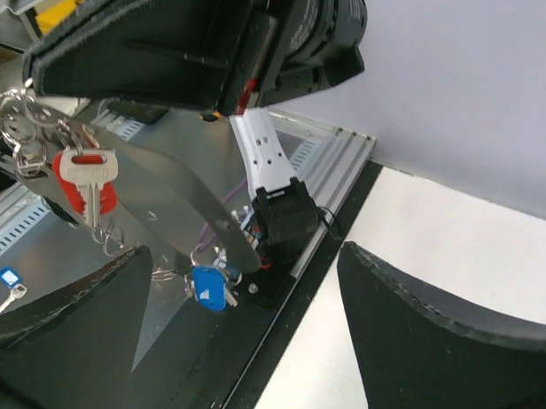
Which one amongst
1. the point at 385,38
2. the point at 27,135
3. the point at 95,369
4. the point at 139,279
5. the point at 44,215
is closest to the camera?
the point at 95,369

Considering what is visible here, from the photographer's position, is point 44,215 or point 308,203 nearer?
point 308,203

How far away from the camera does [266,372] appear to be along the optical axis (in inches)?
19.69

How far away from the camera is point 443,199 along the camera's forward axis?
0.671 metres

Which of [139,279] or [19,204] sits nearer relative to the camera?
[139,279]

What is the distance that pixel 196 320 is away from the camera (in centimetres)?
54.4

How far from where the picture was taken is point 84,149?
0.162m

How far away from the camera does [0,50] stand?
2569mm

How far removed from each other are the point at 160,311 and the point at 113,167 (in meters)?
0.433

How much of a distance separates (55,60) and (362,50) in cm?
61.7

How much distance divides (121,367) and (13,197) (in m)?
0.755

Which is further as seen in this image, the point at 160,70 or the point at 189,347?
the point at 189,347

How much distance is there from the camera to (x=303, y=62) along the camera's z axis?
24.9 centimetres

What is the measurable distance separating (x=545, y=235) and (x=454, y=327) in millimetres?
668

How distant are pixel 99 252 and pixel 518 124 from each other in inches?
27.75

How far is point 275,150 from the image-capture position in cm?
51.1

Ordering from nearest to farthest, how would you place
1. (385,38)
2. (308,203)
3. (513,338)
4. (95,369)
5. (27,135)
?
(513,338) → (95,369) → (27,135) → (308,203) → (385,38)

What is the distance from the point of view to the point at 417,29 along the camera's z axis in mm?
601

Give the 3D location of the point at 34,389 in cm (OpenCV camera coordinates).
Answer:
(-4.3, 3.3, 6.5)

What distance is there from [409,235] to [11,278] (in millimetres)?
650

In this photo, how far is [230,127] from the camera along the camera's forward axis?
0.810m

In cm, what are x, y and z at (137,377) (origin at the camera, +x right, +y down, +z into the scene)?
(-18.0, 23.0, 49.3)

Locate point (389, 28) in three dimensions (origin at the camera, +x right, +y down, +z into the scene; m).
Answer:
(0.184, -0.280, 0.620)
